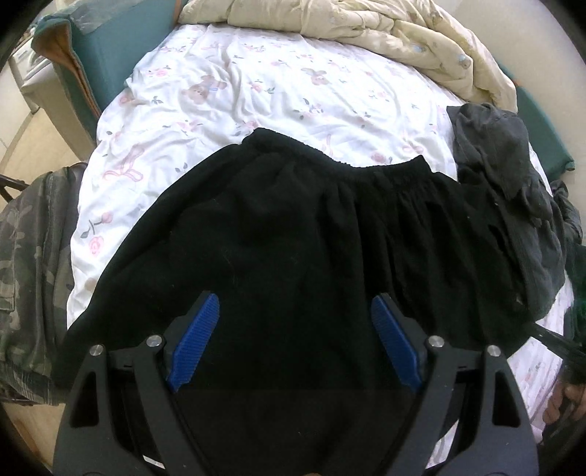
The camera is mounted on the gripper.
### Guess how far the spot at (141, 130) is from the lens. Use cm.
20.6 cm

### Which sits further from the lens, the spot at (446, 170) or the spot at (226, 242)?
the spot at (446, 170)

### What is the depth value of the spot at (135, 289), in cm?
14.2 cm

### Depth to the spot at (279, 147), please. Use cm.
22.1 cm

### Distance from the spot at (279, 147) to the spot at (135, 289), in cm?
19.0 cm

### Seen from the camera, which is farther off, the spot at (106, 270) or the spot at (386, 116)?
the spot at (386, 116)

